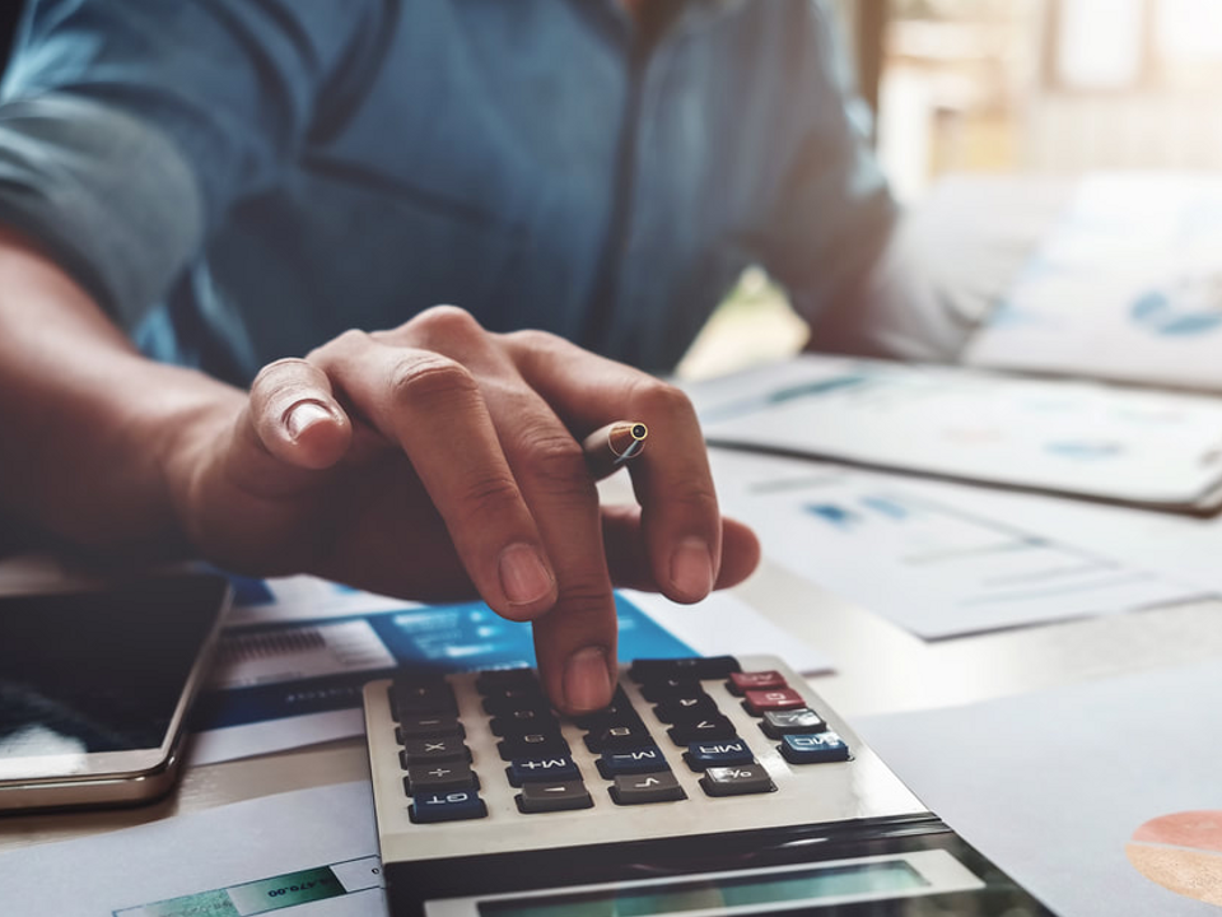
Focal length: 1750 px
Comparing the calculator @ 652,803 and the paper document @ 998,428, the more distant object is the paper document.
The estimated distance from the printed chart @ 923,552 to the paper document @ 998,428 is 215 millimetres.
